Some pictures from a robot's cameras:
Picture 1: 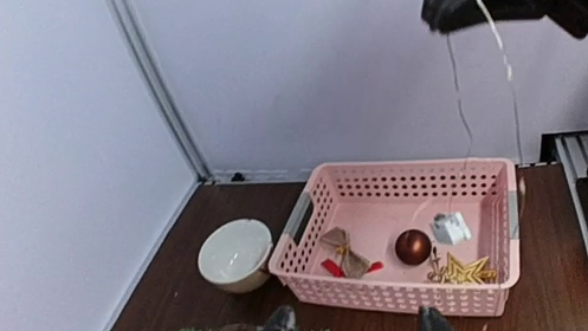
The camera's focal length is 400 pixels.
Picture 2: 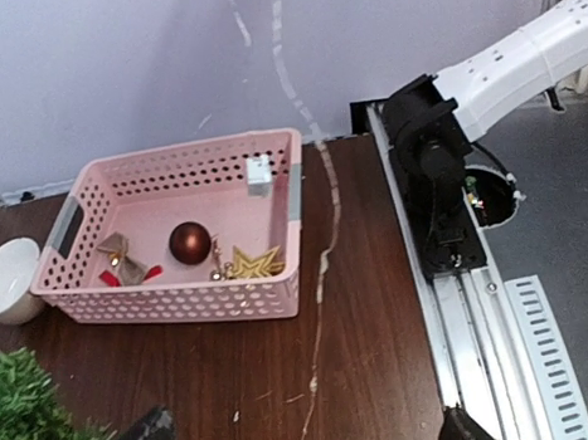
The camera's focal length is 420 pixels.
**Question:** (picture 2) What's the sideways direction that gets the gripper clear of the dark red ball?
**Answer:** right

